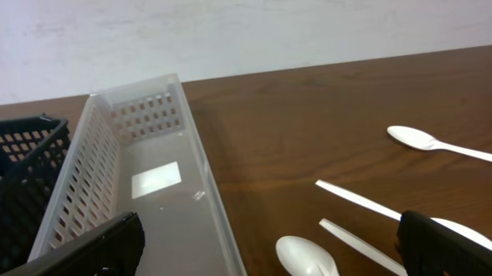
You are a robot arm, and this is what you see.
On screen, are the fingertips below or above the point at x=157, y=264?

The fingertips appear above the point at x=157, y=264 in the photo.

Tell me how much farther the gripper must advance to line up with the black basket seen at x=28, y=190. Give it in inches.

I'd say 6 inches.

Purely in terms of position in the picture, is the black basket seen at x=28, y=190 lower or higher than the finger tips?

In the picture, the black basket seen at x=28, y=190 appears higher than the finger tips.

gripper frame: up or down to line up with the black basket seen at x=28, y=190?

It's down in the gripper's frame.

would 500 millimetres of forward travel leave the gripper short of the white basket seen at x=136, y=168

no

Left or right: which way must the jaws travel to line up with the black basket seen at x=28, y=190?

Easy: left.

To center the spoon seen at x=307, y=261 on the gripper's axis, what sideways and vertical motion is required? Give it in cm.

Go 4 centimetres to the right and 13 centimetres down.

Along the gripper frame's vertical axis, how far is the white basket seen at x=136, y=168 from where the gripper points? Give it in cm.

Move 13 centimetres down.

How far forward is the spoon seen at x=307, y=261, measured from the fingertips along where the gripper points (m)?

0.10 metres along the approach axis.

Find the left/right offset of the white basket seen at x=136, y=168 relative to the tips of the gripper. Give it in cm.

Around 18 centimetres to the left.

